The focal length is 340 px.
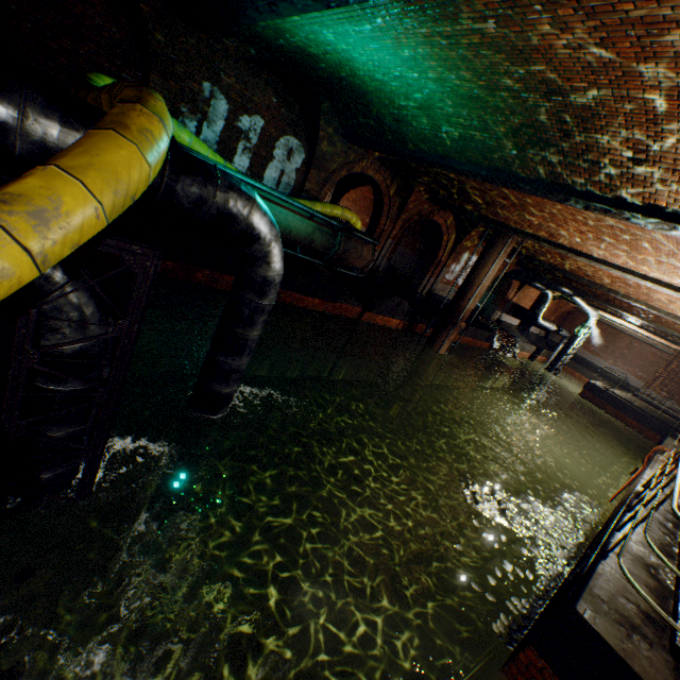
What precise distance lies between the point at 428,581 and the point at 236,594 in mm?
5133

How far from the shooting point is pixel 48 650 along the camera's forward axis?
4.92 meters

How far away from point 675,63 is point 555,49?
42.4 inches

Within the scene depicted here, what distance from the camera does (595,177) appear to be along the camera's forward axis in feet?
17.7

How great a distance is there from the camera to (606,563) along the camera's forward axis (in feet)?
14.3

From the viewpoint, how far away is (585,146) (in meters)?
4.95

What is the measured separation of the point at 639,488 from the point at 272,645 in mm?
8518

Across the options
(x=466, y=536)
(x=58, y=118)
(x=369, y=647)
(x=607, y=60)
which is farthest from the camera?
(x=466, y=536)

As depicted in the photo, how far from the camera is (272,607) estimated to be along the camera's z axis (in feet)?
23.1

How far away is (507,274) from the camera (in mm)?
23875

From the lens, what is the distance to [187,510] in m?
8.19

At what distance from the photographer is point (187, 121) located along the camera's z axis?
936cm

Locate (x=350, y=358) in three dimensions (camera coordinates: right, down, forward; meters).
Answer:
(0.46, 0.84, 15.37)

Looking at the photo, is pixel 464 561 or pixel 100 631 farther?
pixel 464 561

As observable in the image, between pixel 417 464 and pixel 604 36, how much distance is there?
13995mm

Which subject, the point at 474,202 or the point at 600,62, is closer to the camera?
the point at 600,62

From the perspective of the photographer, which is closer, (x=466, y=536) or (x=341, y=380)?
(x=466, y=536)

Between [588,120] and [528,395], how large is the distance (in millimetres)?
28314

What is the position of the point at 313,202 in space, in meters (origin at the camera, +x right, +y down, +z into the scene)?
(-0.83, -4.38, 10.81)

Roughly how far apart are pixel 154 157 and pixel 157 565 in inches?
289

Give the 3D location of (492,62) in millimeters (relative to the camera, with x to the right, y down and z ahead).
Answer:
(1946, -3546, 4340)

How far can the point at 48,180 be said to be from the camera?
185 cm

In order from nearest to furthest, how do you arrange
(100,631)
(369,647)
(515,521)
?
(100,631) < (369,647) < (515,521)
